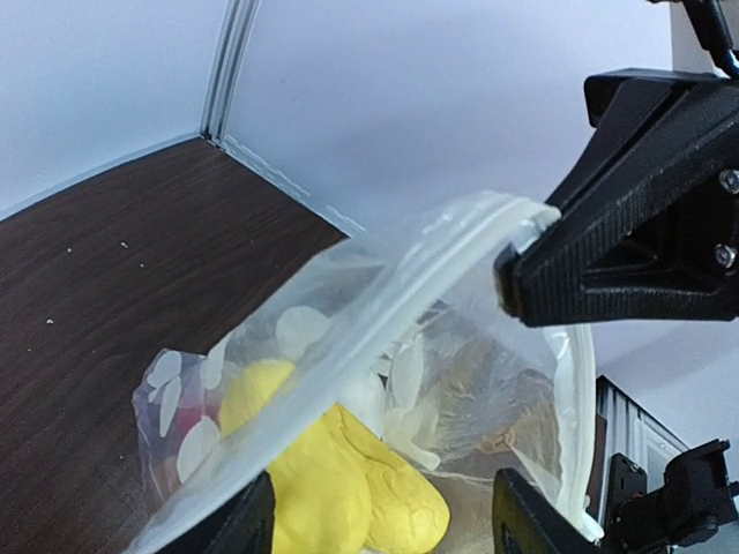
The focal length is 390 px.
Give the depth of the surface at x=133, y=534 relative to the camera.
18.4 centimeters
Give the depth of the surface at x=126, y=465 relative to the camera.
21.2 centimeters
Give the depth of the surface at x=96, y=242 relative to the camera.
31.7 centimeters
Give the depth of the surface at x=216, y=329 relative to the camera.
31.9 centimeters
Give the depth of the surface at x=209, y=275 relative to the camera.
35.4 centimeters
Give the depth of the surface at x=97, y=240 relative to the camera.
32.0 centimeters
